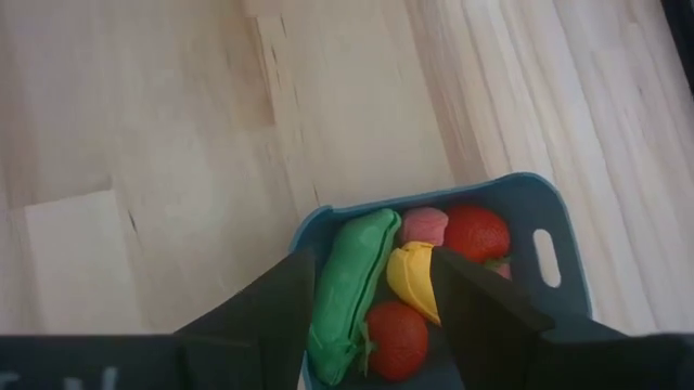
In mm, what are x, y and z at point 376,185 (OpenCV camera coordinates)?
(21, -7, 226)

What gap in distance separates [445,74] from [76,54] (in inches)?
8.98

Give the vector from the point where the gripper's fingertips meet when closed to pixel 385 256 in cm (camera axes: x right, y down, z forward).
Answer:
(1.2, 1.3, 7.8)

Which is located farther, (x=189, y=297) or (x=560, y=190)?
(x=560, y=190)

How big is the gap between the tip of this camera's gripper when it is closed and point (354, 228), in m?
0.07

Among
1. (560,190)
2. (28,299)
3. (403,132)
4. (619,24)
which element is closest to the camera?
(28,299)

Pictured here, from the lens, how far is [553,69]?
28.4cm

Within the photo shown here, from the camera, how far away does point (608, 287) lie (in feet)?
0.88

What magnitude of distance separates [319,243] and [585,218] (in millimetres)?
218

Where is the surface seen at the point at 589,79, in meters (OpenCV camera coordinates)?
(0.208, -0.099, 0.294)

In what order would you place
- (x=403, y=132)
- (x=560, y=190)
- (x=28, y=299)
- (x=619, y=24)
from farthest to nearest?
(x=619, y=24) > (x=560, y=190) > (x=403, y=132) > (x=28, y=299)

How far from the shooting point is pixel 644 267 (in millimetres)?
281

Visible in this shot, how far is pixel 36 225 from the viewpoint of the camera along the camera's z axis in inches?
6.76

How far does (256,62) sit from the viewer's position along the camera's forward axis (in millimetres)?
216

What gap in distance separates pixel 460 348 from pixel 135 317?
165mm

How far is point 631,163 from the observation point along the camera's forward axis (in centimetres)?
29.4

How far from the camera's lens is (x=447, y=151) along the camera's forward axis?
0.803 feet

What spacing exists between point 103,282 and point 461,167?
0.739 feet

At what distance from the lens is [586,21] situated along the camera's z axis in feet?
0.99

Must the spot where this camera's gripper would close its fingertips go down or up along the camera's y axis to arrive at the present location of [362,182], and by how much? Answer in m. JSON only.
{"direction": "up", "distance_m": 0.028}

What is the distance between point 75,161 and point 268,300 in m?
0.17

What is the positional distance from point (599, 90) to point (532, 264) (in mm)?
194

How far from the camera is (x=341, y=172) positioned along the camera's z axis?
8.68 inches

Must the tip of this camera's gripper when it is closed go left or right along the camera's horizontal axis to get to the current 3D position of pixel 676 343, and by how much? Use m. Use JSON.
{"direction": "right", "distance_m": 0.024}

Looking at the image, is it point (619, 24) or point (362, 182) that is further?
point (619, 24)

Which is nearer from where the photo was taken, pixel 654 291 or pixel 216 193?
pixel 216 193

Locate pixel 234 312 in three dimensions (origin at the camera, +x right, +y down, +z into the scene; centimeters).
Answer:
(-2.0, 2.1, 6.4)
